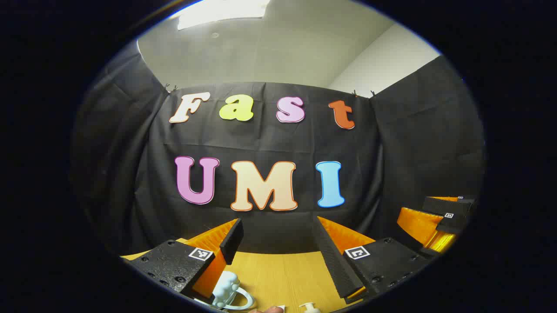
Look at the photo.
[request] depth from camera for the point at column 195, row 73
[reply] Around 68.4 in.
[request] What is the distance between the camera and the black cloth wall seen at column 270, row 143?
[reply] Around 30.3 in.
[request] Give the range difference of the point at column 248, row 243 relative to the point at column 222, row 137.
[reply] Around -6.0 in.
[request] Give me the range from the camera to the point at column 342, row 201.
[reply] Around 27.2 in.
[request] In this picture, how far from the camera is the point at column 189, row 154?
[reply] Around 27.8 in.
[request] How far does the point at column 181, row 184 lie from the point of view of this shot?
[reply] Around 25.6 in.
